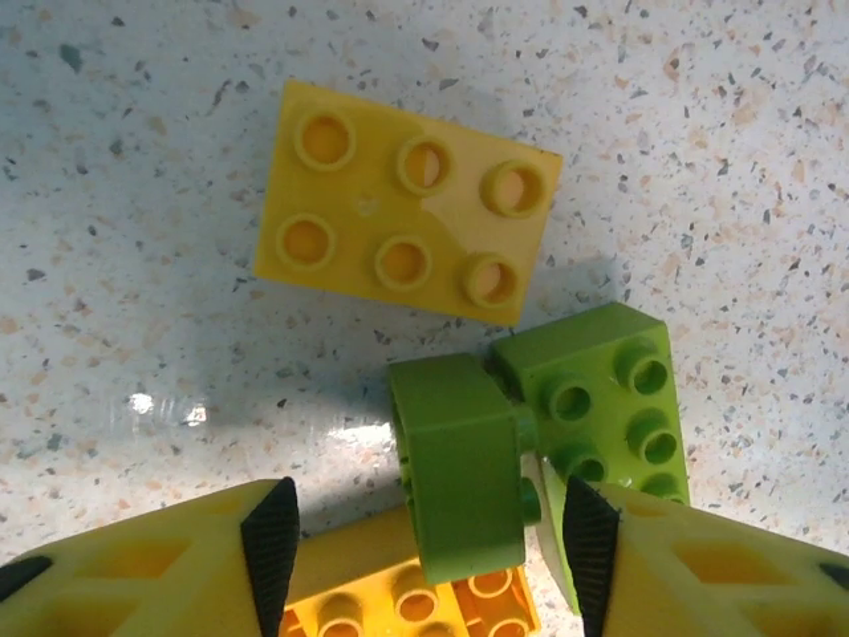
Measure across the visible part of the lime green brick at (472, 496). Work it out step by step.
Actual span ~ 4.3 cm
Opposite edges: (453, 354), (483, 574)
Span in pixels = sqrt((483 - 453)**2 + (574 - 354)**2) = 222 px
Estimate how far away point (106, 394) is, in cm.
10.5
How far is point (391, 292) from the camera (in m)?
0.09
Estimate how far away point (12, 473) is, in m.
0.11
